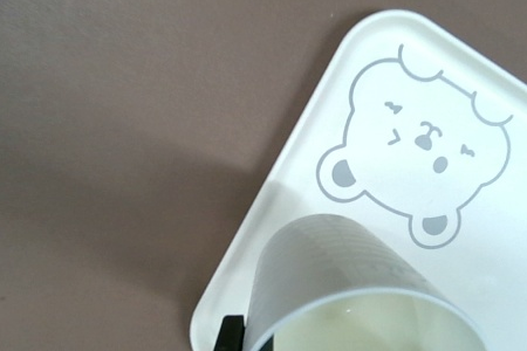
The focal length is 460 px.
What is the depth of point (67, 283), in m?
0.242
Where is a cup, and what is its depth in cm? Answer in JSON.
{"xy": [346, 310], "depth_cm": 20.8}
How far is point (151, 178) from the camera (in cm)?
23.7
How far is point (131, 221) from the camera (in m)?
0.240
